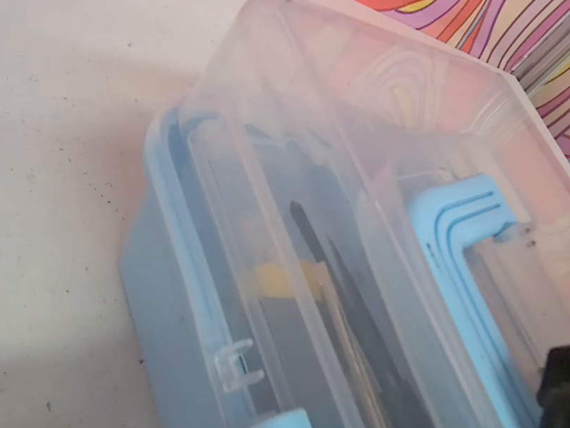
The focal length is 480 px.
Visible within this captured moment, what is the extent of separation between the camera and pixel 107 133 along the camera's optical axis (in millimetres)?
248

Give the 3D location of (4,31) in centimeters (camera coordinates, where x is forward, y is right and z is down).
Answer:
(25.1, -13.9, -8.3)

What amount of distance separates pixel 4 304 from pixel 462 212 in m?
0.162

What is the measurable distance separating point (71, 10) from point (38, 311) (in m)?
0.178

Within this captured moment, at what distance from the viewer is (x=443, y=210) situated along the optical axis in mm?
126

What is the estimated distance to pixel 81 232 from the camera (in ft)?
0.686

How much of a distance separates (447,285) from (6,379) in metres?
0.150

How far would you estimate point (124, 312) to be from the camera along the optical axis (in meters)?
0.198

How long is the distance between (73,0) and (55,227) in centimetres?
15.0

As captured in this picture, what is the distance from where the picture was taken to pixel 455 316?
0.348 feet

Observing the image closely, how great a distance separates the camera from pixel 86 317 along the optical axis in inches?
7.45

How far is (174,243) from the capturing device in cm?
14.5

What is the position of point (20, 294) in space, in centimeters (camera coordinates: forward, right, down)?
(18.2, -10.0, 2.9)

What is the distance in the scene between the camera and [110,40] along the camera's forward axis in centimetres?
28.9

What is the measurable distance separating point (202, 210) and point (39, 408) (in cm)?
9.0

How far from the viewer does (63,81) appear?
25.2cm

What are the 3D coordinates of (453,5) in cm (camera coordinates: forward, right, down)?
(62.7, 21.7, -24.5)
